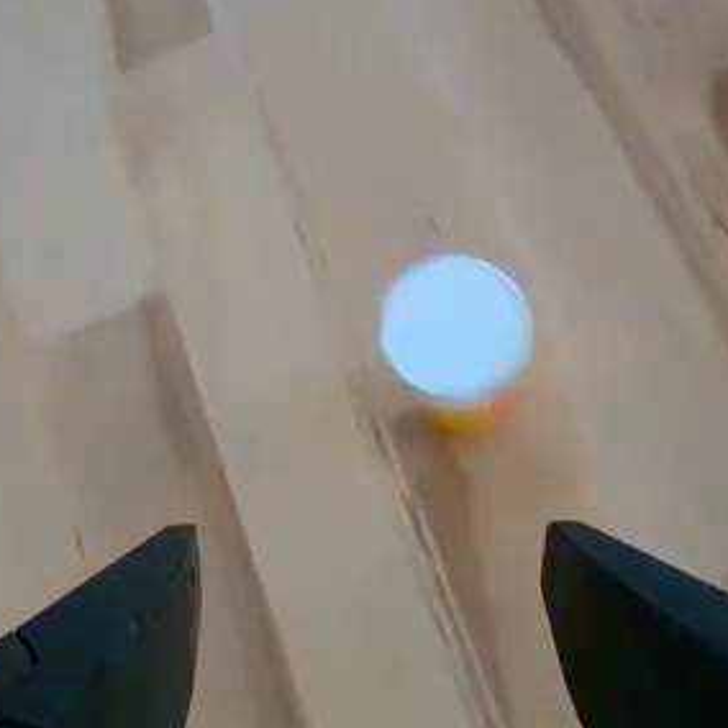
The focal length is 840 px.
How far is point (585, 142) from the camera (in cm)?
21.0
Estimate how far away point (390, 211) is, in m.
0.22
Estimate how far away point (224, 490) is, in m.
0.21
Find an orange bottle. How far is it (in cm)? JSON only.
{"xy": [457, 337], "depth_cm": 15.0}
